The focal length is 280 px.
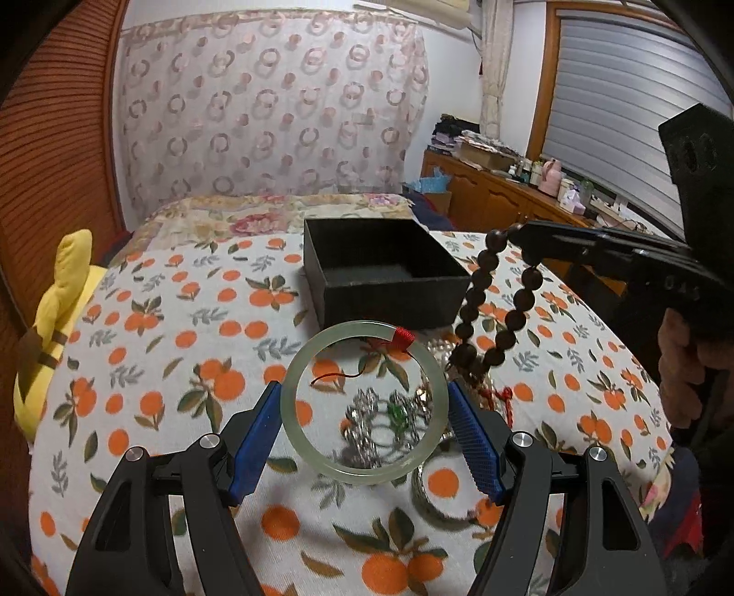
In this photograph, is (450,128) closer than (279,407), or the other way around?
(279,407)

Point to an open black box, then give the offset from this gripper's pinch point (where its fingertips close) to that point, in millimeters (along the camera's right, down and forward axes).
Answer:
(390,300), offset (19, -44, 89)

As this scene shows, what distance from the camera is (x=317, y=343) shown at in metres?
0.121

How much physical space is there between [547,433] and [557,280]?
1.038ft

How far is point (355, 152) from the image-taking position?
191.2 centimetres

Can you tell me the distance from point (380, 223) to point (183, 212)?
1125mm

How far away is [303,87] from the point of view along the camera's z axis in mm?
1468

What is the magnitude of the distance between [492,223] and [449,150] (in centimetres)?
79.1

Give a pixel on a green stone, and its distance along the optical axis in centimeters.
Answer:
(392, 415), 18.1 centimeters

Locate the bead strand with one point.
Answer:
[477,293]

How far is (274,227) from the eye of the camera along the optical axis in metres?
1.051

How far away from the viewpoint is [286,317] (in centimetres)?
24.8

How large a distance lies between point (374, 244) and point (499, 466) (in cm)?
28.6

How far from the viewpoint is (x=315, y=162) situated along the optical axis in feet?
6.149

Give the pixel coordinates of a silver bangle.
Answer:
(435, 508)

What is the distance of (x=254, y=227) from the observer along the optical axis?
1037 mm

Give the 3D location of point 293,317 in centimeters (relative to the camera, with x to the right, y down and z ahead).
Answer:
(-6.6, 0.5, 24.9)

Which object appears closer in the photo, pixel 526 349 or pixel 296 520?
pixel 296 520

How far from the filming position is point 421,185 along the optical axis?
5.993ft

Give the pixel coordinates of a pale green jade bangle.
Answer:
[290, 403]

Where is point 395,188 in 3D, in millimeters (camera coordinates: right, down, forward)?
(242, -1030, 2183)

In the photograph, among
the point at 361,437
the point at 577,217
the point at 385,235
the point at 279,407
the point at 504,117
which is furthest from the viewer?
the point at 504,117

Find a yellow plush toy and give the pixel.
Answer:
(50,329)
